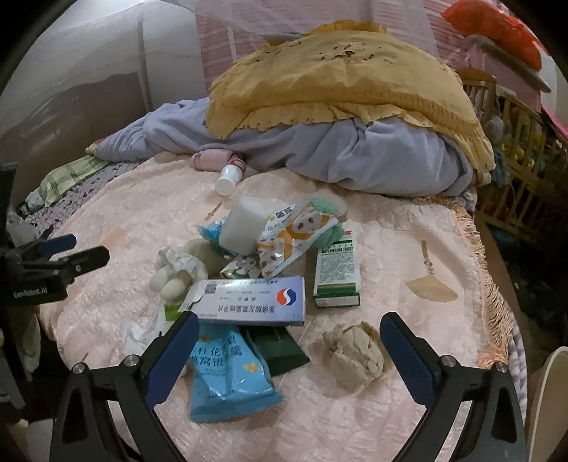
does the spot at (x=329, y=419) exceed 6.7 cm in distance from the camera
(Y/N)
Y

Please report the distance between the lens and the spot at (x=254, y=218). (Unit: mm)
233 mm

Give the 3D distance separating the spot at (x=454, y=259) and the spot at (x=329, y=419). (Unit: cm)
25.5 cm

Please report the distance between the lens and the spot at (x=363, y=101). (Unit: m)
0.315 m

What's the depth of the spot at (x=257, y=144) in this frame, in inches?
17.4 in

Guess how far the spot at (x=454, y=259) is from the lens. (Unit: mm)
239 mm

